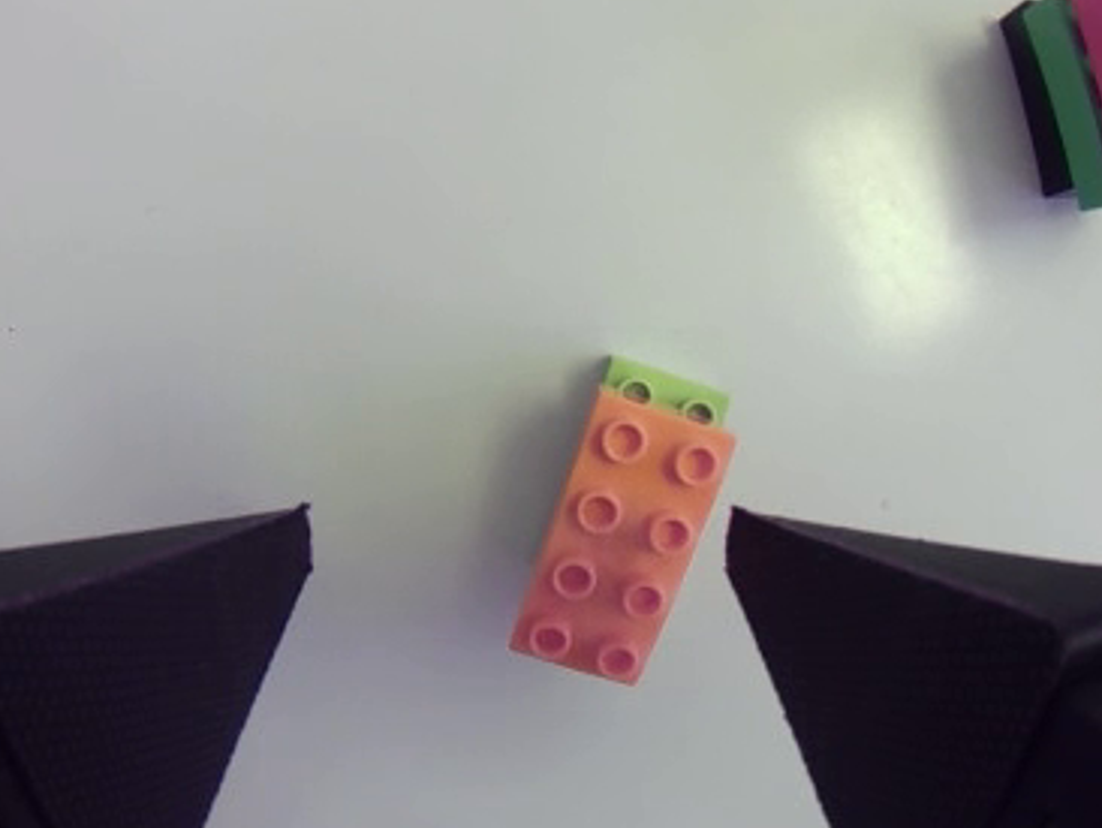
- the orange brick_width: 3 centimeters
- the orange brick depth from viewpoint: 14 centimeters
